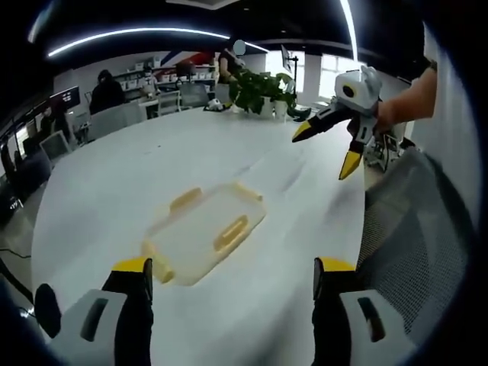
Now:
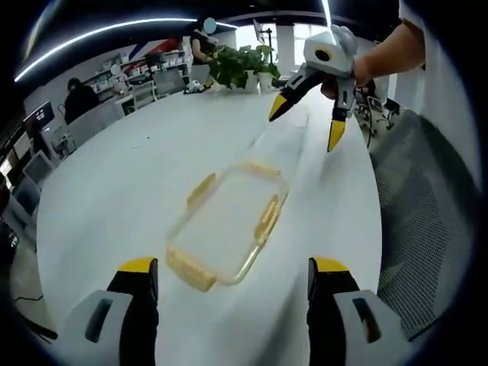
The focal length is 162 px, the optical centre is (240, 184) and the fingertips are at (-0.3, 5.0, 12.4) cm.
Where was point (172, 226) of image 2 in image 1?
[153, 226]
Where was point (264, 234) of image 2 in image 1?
[226, 248]
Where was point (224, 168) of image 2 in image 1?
[212, 186]
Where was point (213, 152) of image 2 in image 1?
[210, 170]
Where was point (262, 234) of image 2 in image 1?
[223, 247]
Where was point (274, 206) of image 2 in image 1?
[242, 225]
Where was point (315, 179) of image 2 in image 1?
[295, 210]
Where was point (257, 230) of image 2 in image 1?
[217, 242]
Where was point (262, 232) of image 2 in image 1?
[224, 245]
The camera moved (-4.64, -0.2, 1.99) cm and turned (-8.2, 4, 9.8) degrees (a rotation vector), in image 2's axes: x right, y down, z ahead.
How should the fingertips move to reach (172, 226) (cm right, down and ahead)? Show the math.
Match in image 1: (153, 226)
Lens distortion: too large to triangulate
Depth by eye ≈ 20.2 cm
Right of the camera ≈ -9.3 cm
Down from the camera ≈ 5.6 cm
Offset = (right, down, depth) − fingertips = (-9.3, 5.6, 20.2) − (-0.3, 5.0, 12.4) = (-9.0, 0.6, 7.8) cm
Would the fingertips close on that exact spot? no
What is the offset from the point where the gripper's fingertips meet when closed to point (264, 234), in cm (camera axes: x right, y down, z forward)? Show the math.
Match in image 1: (226, 248)
Lens distortion: small
Without the rotation = (226, 248) rotated by (8.2, -4, -9.8) degrees = (224, 225)
Disparity in x = 224 − 264 = -40 px
Pixels from centre = 224 − 240 = -16 px
Depth = (focal length × move right − pixels from centre × move ahead) / disparity = (162 × (-4.64) − (-16) × 1.99) / (-40) = (-751.68 − (-31.84)) / (-40) = -719.84 / (-40) = 18.0 cm
Right of the camera ≈ 2.8 cm
Down from the camera ≈ 5.7 cm
Offset = (right, down, depth) − fingertips = (2.8, 5.7, 18.0) − (-0.3, 5.0, 12.4) = (3.1, 0.7, 5.6) cm
Would the fingertips close on that exact spot? no
